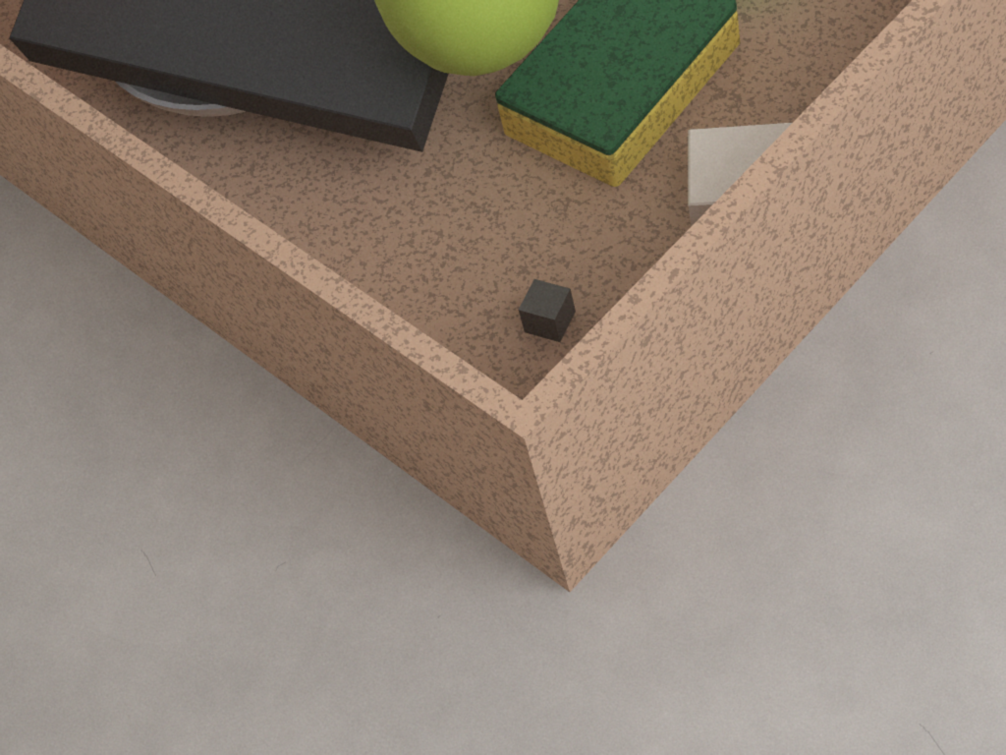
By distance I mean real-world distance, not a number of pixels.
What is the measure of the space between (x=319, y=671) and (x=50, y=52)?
0.34 metres

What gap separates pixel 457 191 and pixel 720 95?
13.2 centimetres

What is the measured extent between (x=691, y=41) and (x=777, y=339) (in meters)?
0.17

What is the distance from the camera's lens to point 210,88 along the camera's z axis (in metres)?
0.93

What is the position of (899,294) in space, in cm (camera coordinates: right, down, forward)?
(17.3, -3.6, 87.2)

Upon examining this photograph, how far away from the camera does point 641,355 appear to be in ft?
2.48

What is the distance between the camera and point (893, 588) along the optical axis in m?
0.80

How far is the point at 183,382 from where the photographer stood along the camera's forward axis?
2.984 ft

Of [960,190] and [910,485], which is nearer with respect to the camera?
[910,485]

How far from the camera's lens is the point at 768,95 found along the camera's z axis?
37.09 inches

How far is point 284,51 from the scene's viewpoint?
36.30 inches

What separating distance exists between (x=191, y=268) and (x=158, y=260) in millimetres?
34

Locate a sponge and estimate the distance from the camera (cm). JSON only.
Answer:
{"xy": [615, 80], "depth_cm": 92.4}

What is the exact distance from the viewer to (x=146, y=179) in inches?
32.38

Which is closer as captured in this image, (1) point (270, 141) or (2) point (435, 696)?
(2) point (435, 696)

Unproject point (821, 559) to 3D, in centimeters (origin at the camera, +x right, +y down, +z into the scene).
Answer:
(12.8, 7.3, 80.8)

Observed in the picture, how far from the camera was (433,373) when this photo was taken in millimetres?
742

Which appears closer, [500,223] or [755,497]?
[755,497]
